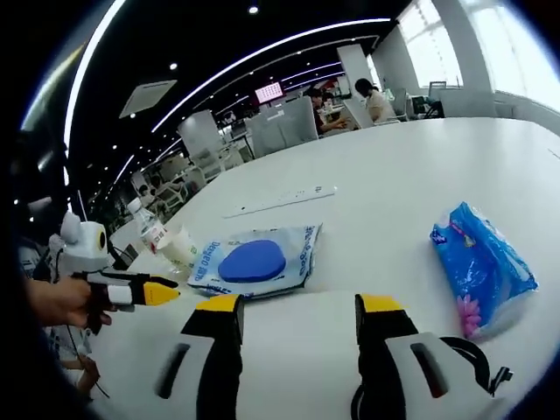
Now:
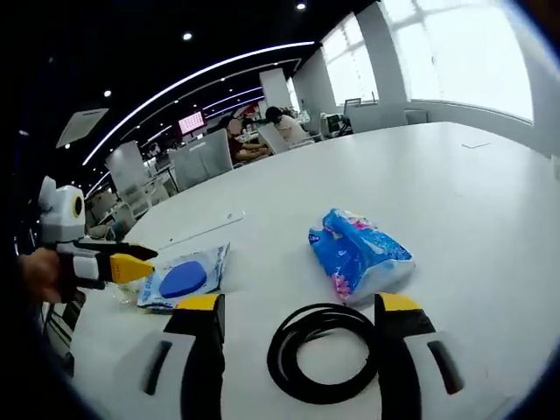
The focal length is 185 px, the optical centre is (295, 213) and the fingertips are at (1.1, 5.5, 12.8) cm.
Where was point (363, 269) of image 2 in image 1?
[502, 297]
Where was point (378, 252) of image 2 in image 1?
[523, 278]
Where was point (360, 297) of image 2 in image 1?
[488, 331]
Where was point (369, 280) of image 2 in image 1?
[505, 312]
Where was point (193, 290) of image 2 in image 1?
[264, 280]
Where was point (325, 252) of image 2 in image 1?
[453, 260]
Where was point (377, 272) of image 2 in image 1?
[515, 303]
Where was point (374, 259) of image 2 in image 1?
[518, 286]
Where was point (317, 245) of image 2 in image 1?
[443, 248]
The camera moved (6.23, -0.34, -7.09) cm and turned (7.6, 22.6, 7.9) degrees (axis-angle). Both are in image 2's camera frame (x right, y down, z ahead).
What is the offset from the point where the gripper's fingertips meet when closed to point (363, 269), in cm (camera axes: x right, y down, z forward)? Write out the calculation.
Same point in image 1: (502, 297)
Lens distortion: too large to triangulate
Estimated depth ≈ 17.9 cm
Right of the camera ≈ 7.1 cm
Down from the camera ≈ 5.9 cm
From the fingertips = (right, down, depth) - fingertips = (7.1, 5.9, 17.9) - (1.1, 5.5, 12.8) = (6.0, 0.4, 5.1) cm
Between the fingers? no
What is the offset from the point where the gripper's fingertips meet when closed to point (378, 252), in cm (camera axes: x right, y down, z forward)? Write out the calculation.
Same point in image 1: (523, 278)
Lens distortion: too large to triangulate
Estimated depth ≈ 17.7 cm
Right of the camera ≈ 8.7 cm
Down from the camera ≈ 4.1 cm
From the fingertips = (right, down, depth) - fingertips = (8.7, 4.1, 17.7) - (1.1, 5.5, 12.8) = (7.6, -1.4, 4.9) cm
Between the fingers? no
